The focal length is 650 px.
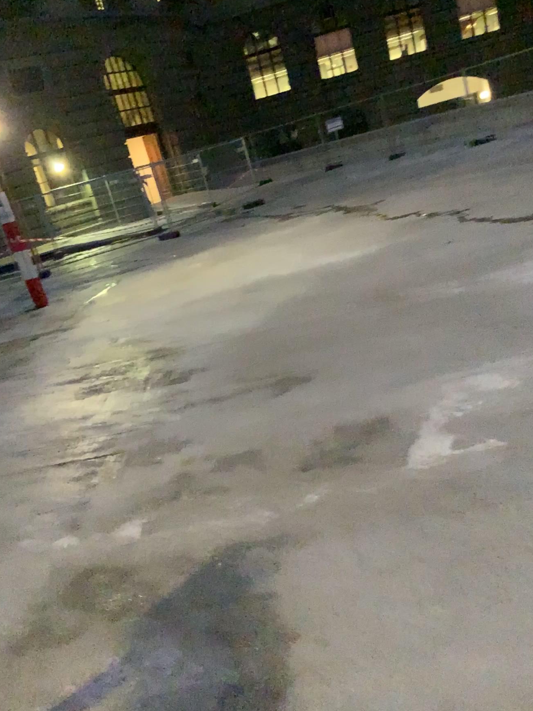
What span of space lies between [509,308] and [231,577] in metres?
3.12

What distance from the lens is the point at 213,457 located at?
12.0 ft

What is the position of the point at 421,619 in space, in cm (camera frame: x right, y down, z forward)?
(49, 84, 209)

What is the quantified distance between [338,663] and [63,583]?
137 centimetres

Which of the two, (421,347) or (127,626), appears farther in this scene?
(421,347)

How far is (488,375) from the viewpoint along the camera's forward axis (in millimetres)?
3735

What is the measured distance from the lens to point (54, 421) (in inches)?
194

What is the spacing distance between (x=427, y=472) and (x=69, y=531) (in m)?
1.77

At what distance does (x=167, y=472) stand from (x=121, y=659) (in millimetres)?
1400

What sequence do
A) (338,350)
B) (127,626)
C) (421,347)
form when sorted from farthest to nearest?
(338,350) > (421,347) > (127,626)

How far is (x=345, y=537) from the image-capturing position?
2.62 meters

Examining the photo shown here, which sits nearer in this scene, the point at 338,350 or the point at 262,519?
the point at 262,519

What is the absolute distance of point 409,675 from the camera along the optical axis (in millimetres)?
1898

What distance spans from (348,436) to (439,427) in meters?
0.48

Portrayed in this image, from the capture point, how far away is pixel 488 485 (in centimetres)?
270

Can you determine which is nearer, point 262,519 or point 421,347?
point 262,519

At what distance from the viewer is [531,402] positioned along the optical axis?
3280mm

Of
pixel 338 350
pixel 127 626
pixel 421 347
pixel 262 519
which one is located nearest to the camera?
pixel 127 626

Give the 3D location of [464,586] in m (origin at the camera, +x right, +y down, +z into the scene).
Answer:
(0.66, 0.77, 2.18)

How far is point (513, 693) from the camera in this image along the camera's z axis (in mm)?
1756

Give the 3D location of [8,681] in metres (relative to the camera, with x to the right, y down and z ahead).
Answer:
(-0.92, 1.15, 2.33)

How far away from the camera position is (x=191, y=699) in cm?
202

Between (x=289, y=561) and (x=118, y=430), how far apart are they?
2.20 metres
